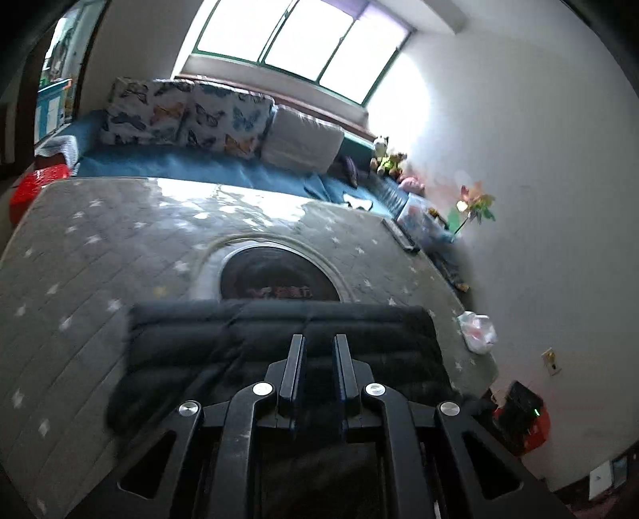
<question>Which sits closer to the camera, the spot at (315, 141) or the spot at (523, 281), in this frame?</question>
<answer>spot at (523, 281)</answer>
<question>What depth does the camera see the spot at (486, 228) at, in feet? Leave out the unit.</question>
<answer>4.5</answer>
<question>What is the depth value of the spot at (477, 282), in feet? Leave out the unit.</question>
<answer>4.7</answer>
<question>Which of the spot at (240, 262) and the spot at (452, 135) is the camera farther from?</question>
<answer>spot at (452, 135)</answer>
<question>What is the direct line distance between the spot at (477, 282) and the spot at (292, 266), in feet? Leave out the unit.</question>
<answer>4.8</answer>
